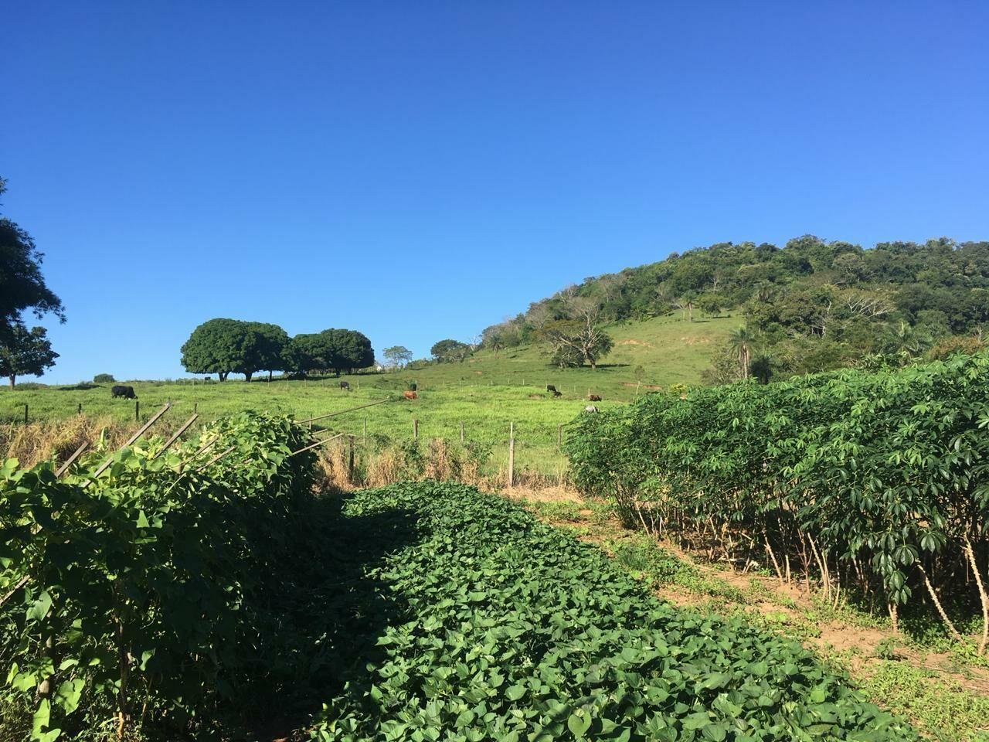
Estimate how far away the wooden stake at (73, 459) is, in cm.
312.7
